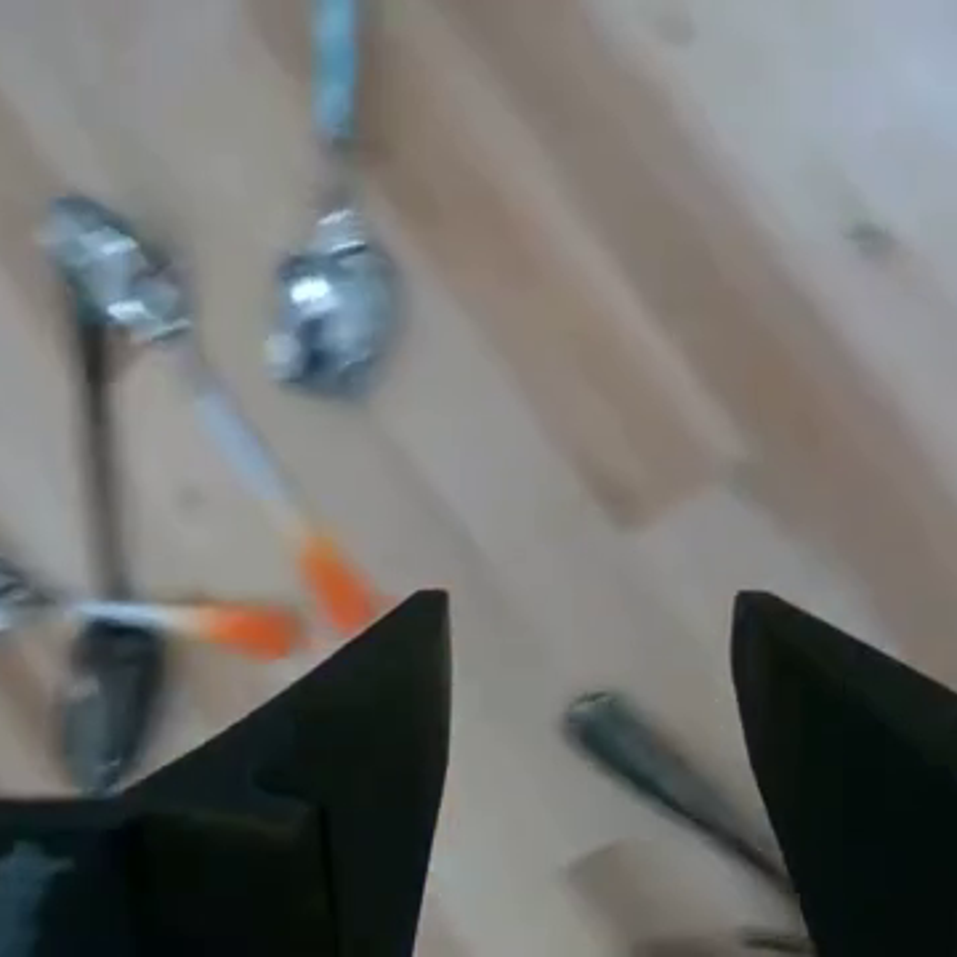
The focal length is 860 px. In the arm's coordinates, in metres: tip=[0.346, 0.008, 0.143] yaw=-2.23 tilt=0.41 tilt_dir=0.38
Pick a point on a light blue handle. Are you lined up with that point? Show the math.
Light blue handle: at (328, 83)
Where the gripper would land: (730, 476)
Error right in the image ≈ -0.120 m
Error up in the image ≈ 0.113 m
Image right, in the arm's axes = (cos(yaw), sin(yaw)) = (cos(-2.23), sin(-2.23)) = (-0.612, -0.790)
Image up, in the arm's axes = (-sin(yaw), cos(yaw)) = (0.790, -0.612)
Move = error right × image right + error up × image up = -0.120 × (-0.612, -0.790) + 0.113 × (0.790, -0.612) = (0.163, 0.026) m
Target = tip + move = (0.346, 0.008) + (0.163, 0.026) = (0.509, 0.034) m
Length of the move = √(0.163² + 0.026²) = 0.165 m
Lined up (within 0.02 m)? 0.165 ≥ 0.02, so no
